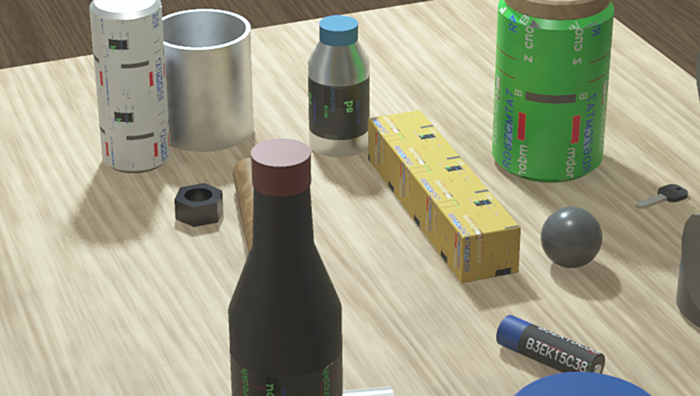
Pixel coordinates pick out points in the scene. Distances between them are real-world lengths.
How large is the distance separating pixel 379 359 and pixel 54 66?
52.4 cm

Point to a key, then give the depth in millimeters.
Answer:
(664, 195), 1286 millimeters

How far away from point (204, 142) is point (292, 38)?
0.743 ft

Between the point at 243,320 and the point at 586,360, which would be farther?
the point at 586,360

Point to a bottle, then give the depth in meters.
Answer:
[284, 288], 0.876 meters

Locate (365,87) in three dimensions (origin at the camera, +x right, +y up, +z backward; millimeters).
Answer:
(12, 85, -1331)

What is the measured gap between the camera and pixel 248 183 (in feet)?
4.135

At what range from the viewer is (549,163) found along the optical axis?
1296 mm

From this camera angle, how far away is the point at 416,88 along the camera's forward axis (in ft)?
4.774

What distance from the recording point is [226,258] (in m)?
1.216

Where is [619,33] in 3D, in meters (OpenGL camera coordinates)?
(0.242, 0.148, -1.553)

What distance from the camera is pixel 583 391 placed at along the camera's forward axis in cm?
86.4

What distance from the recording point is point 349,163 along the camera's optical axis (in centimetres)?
133.9

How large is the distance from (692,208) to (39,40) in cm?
244.9

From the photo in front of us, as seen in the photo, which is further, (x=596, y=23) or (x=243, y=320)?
(x=596, y=23)

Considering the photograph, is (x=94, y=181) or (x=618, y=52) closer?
(x=94, y=181)

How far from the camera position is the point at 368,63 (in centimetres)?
132.9

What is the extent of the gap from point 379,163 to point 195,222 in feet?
0.511

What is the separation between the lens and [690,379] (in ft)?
3.566
